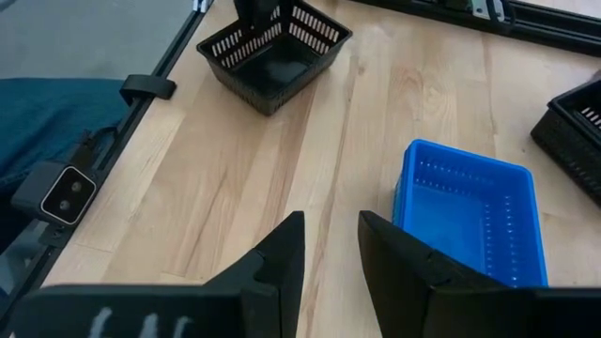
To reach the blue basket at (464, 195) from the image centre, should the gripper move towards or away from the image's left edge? Away from.
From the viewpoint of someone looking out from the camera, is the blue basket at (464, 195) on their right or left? Right.
